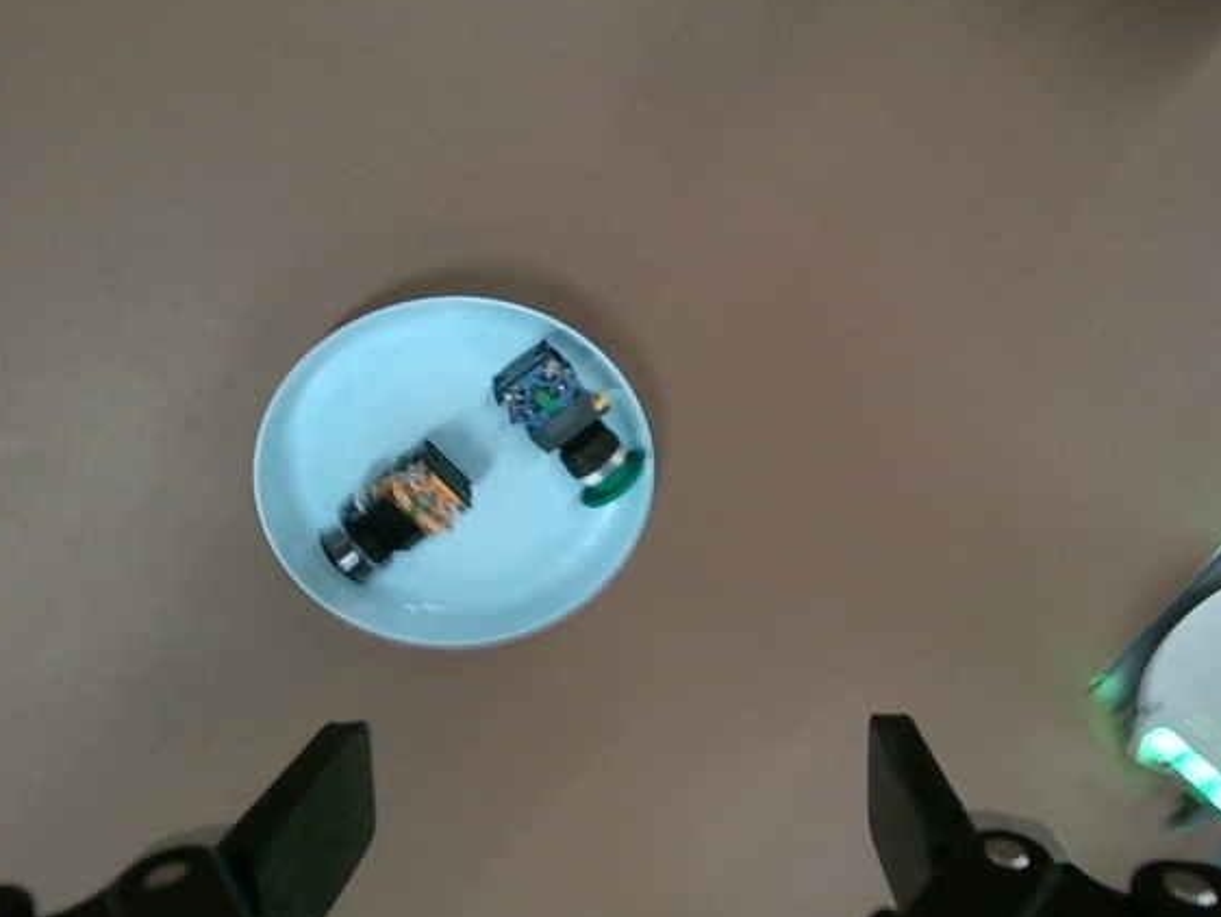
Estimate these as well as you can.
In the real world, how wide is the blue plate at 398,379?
about 0.184 m
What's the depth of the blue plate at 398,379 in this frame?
about 0.393 m
